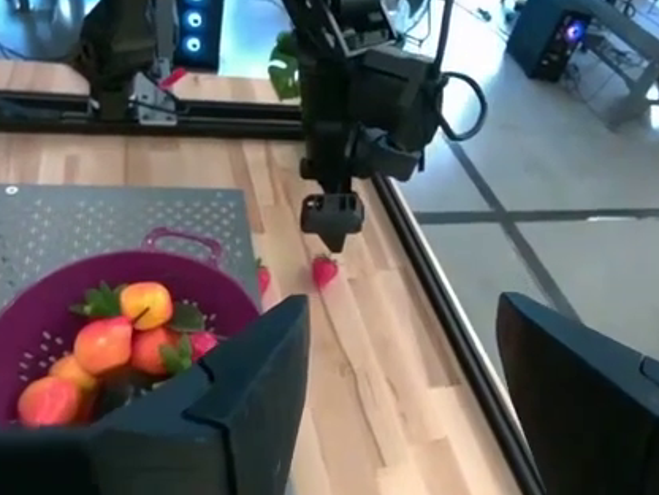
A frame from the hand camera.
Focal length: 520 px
- Someone sees this photo reflected in a mirror. Which half, right or left, should they look at to find the purple colander?
- Right.
- If you stood behind the lens, would the orange-red fruit at (144, 299) be on your right compared to the purple colander?
- Yes.
- Is 'go right' good advice for getting the gripper to the orange-red fruit at (144, 299), judging by the camera view?
- No.
